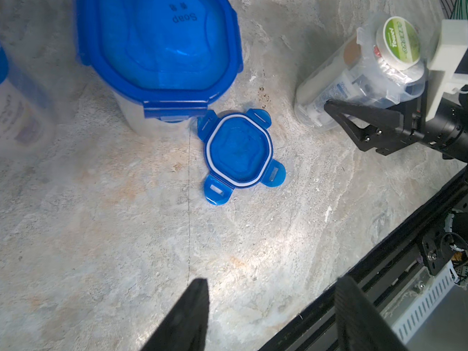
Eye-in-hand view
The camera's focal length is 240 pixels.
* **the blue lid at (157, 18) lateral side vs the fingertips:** Left.
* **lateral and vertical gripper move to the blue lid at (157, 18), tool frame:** Left by 0.062 meters, then up by 0.088 meters.
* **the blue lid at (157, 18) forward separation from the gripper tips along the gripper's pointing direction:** 0.087 meters.
